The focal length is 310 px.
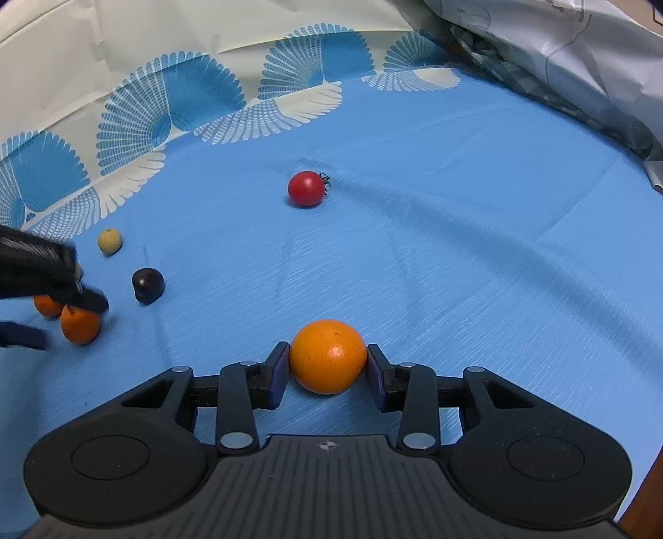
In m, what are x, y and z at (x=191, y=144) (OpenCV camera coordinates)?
(-0.205, -0.198, 0.400)

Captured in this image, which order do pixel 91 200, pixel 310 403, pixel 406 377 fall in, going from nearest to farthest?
pixel 406 377
pixel 310 403
pixel 91 200

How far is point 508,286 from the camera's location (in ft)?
0.582

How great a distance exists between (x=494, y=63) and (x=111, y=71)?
0.729 metres

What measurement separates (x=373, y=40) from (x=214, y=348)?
65.6 cm

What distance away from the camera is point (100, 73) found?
12.04 inches

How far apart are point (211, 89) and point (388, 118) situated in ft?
0.963

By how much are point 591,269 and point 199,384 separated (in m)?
0.259

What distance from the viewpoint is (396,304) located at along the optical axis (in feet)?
0.598

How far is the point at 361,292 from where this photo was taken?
0.192 metres

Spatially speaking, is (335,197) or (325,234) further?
(335,197)

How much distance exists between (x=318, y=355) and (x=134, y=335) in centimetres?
15.2

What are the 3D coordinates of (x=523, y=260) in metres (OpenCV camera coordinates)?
(0.138, -0.012, 0.189)

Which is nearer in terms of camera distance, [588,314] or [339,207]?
[588,314]

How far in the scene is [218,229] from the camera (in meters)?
0.255

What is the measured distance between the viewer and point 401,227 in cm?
22.7

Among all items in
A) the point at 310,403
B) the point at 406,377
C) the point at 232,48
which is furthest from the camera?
the point at 232,48

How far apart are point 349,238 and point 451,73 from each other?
1.911 ft

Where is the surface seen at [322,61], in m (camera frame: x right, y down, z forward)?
(-0.013, -0.416, 0.495)

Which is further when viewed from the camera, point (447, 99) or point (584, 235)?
point (447, 99)

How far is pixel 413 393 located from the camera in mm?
78

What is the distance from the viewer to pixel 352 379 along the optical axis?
127mm

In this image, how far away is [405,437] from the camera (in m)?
0.059
